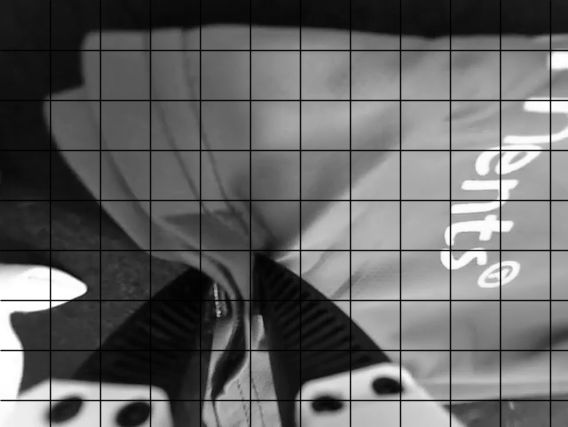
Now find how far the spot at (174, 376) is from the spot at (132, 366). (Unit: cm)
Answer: 0.9 cm
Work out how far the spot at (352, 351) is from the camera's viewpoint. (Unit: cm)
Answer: 8.8 cm
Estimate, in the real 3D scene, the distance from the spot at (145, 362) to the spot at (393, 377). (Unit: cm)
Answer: 5.0 cm
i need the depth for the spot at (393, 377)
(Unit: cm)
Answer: 8.0 cm
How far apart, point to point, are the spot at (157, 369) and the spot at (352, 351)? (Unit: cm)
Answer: 4.1 cm
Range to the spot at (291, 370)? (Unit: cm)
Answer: 8.5 cm
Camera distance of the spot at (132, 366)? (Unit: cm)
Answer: 8.2 cm
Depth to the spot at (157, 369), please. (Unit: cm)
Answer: 8.2 cm
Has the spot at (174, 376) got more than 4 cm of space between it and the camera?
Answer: yes
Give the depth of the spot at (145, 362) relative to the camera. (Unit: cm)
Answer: 8.3 cm
